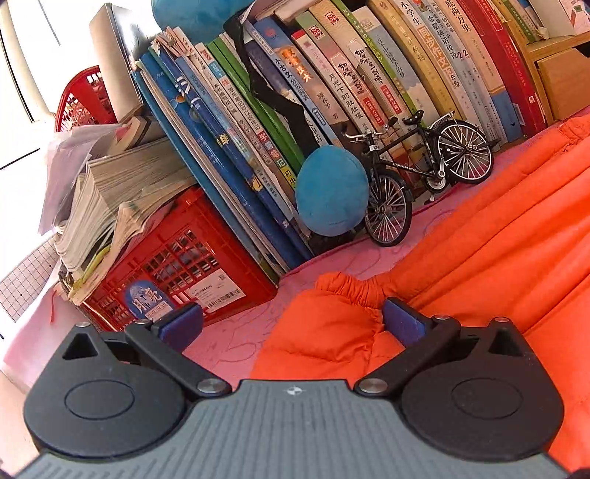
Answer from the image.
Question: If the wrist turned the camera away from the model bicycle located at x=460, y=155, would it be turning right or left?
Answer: left

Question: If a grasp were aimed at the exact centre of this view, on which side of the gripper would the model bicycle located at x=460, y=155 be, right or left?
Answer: right

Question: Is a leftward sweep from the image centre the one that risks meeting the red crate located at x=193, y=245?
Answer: yes

